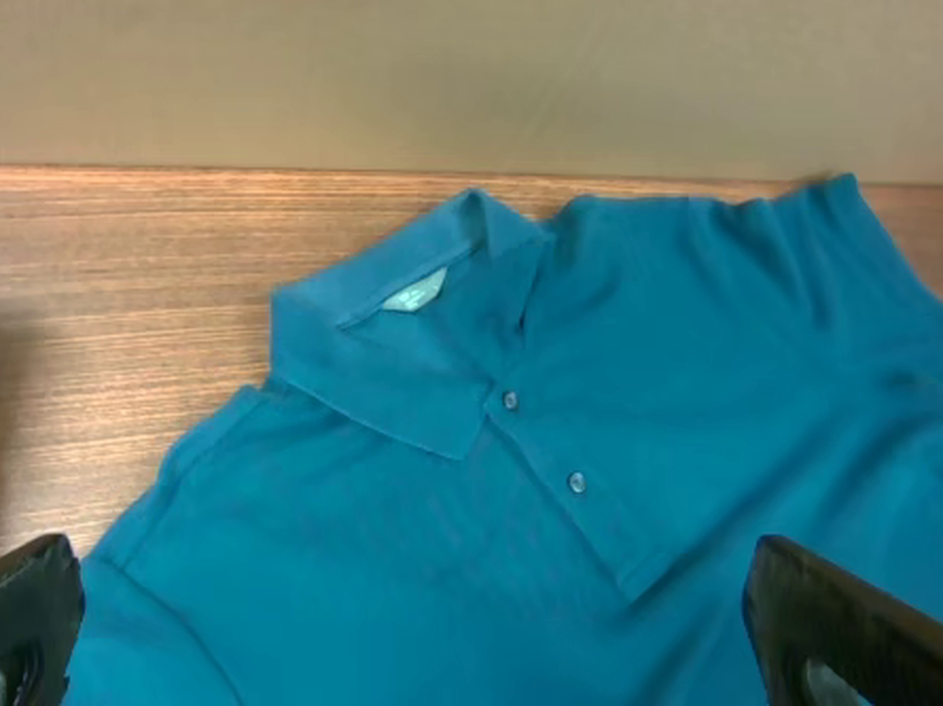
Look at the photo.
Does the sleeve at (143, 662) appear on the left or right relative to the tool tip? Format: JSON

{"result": "left"}

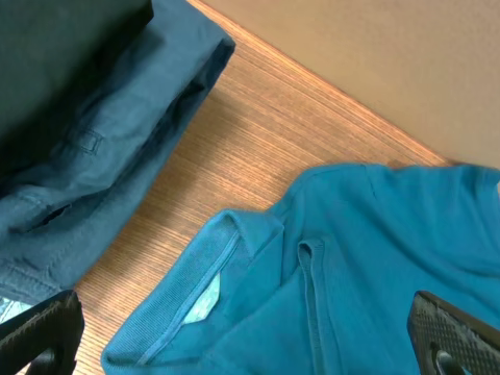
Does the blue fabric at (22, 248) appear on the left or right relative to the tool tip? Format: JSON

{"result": "left"}

